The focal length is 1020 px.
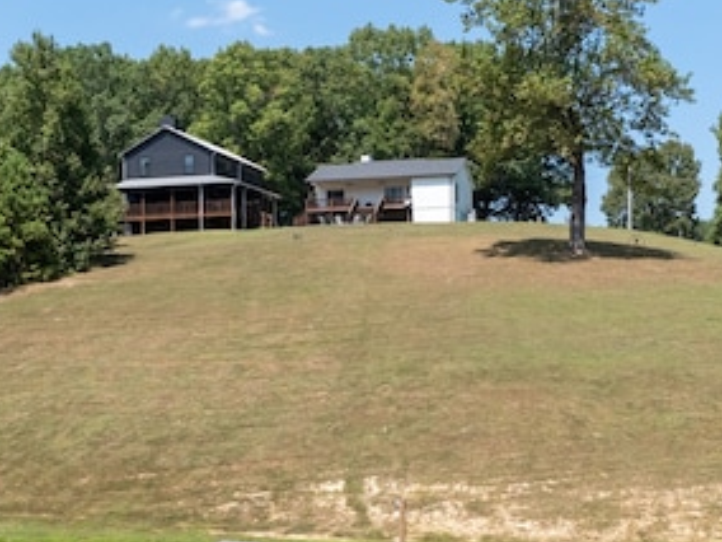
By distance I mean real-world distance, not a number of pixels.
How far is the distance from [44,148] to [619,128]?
121ft

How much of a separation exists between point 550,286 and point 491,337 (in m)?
11.5

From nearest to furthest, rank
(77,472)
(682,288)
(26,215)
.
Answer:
1. (77,472)
2. (682,288)
3. (26,215)

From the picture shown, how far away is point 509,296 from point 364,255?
16981 mm

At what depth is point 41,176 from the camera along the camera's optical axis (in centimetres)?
6849

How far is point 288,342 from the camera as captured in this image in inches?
1925

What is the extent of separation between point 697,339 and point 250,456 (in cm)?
2139

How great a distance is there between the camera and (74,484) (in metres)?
33.9

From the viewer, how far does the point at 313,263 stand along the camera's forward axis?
68220 millimetres

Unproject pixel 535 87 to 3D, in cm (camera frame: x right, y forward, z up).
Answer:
(989, 5971, 1033)

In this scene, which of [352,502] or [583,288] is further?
[583,288]

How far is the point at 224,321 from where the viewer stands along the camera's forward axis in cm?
5375

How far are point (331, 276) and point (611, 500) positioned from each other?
36.1m

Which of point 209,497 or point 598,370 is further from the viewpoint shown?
point 598,370

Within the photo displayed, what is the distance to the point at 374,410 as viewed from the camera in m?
38.1

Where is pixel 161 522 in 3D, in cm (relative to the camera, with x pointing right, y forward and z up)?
(-612, 3053, -772)

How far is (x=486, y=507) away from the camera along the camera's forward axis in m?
29.5

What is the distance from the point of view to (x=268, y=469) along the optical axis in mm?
33625

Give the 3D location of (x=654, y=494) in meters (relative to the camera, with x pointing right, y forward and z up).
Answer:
(8.49, 29.36, -6.50)

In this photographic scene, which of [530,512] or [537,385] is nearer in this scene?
[530,512]

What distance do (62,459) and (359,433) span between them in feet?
35.4

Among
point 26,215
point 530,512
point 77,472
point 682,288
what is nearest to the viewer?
point 530,512

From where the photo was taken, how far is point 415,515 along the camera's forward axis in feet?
97.0
